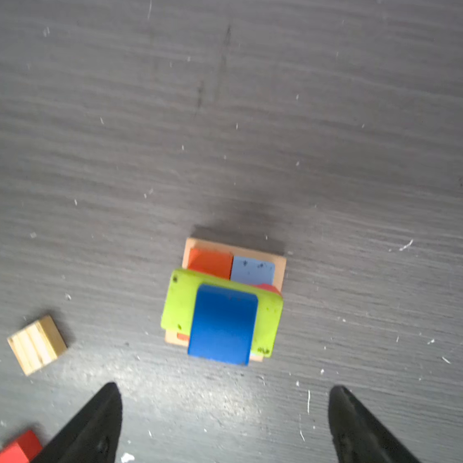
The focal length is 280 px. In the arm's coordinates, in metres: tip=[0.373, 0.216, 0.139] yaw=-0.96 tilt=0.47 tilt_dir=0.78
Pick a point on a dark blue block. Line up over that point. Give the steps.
Dark blue block: pixel (224, 314)
Spot straight below the gripper: (231, 353)
Gap right in the picture ≈ -0.004 m
Gap up in the picture ≈ 0.017 m
Picture right, in the arm's axes = (cos(yaw), sin(yaw)) = (cos(-0.96), sin(-0.96)) = (0.574, -0.819)
Picture up, in the arm's axes = (-sin(yaw), cos(yaw)) = (0.819, 0.574)
Move = gap right × picture right + gap up × picture up = -0.004 × (0.574, -0.819) + 0.017 × (0.819, 0.574) = (0.012, 0.013) m
New position = tip + move = (0.373, 0.216) + (0.012, 0.013) = (0.385, 0.229) m
Distance to move = √(0.012² + 0.013²) = 0.018 m
Lined up already (within 0.02 m)? 0.018 < 0.02, so yes
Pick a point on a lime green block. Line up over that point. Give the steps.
Lime green block: pixel (186, 280)
Spot straight below the gripper: (231, 353)
Gap right in the picture ≈ -0.025 m
Gap up in the picture ≈ 0.029 m
Picture right, in the arm's axes = (cos(yaw), sin(yaw)) = (cos(-0.96), sin(-0.96)) = (0.574, -0.819)
Picture up, in the arm's axes = (-sin(yaw), cos(yaw)) = (0.819, 0.574)
Move = gap right × picture right + gap up × picture up = -0.025 × (0.574, -0.819) + 0.029 × (0.819, 0.574) = (0.009, 0.037) m
New position = tip + move = (0.373, 0.216) + (0.009, 0.037) = (0.382, 0.253) m
Distance to move = √(0.009² + 0.037²) = 0.038 m
Lined up already (within 0.02 m)? 0.038 ≥ 0.02, so no
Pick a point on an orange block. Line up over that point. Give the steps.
Orange block: pixel (205, 261)
Spot straight below the gripper: (231, 353)
Gap right in the picture ≈ -0.022 m
Gap up in the picture ≈ 0.035 m
Picture right, in the arm's axes = (cos(yaw), sin(yaw)) = (cos(-0.96), sin(-0.96)) = (0.574, -0.819)
Picture up, in the arm's axes = (-sin(yaw), cos(yaw)) = (0.819, 0.574)
Move = gap right × picture right + gap up × picture up = -0.022 × (0.574, -0.819) + 0.035 × (0.819, 0.574) = (0.016, 0.038) m
New position = tip + move = (0.373, 0.216) + (0.016, 0.038) = (0.389, 0.254) m
Distance to move = √(0.016² + 0.038²) = 0.041 m
Lined up already (within 0.02 m)? 0.041 ≥ 0.02, so no
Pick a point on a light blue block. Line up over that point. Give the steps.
Light blue block: pixel (252, 271)
Spot straight below the gripper: (231, 353)
Gap right in the picture ≈ 0.009 m
Gap up in the picture ≈ 0.029 m
Picture right, in the arm's axes = (cos(yaw), sin(yaw)) = (cos(-0.96), sin(-0.96)) = (0.574, -0.819)
Picture up, in the arm's axes = (-sin(yaw), cos(yaw)) = (0.819, 0.574)
Move = gap right × picture right + gap up × picture up = 0.009 × (0.574, -0.819) + 0.029 × (0.819, 0.574) = (0.029, 0.009) m
New position = tip + move = (0.373, 0.216) + (0.029, 0.009) = (0.402, 0.225) m
Distance to move = √(0.029² + 0.009²) = 0.030 m
Lined up already (within 0.02 m)? 0.030 ≥ 0.02, so no
